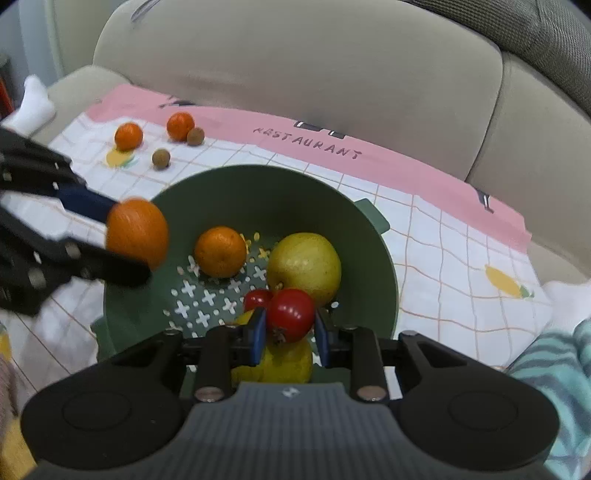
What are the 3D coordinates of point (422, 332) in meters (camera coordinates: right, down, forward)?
(0.122, 0.080, 0.232)

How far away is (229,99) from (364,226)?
408mm

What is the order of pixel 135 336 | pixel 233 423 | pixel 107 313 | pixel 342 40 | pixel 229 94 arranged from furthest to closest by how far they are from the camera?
pixel 229 94 > pixel 342 40 > pixel 135 336 > pixel 107 313 > pixel 233 423

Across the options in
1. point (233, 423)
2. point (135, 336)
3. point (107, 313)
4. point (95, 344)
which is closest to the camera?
point (233, 423)

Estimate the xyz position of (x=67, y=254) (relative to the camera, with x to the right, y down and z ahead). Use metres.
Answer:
(-0.092, 0.003, 0.086)

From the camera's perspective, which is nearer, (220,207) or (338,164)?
(220,207)

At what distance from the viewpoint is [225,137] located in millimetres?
390

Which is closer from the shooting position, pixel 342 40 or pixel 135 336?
pixel 135 336

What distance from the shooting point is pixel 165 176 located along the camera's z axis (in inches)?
12.76

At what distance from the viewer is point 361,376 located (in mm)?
64

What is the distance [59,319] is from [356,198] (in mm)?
368

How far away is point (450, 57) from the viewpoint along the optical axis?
0.316m

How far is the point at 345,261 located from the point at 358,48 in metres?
0.367

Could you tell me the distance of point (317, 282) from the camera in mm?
196

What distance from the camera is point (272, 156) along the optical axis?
0.367 metres

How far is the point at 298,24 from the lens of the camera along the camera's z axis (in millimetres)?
361

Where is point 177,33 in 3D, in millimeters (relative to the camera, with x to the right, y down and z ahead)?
(-242, -452, 415)

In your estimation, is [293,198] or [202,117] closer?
[293,198]

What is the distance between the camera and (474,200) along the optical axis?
14.11 inches

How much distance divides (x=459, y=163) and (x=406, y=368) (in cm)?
44.3

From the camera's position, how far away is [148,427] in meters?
0.039

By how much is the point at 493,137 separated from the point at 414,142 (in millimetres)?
148

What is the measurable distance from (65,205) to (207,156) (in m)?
0.255
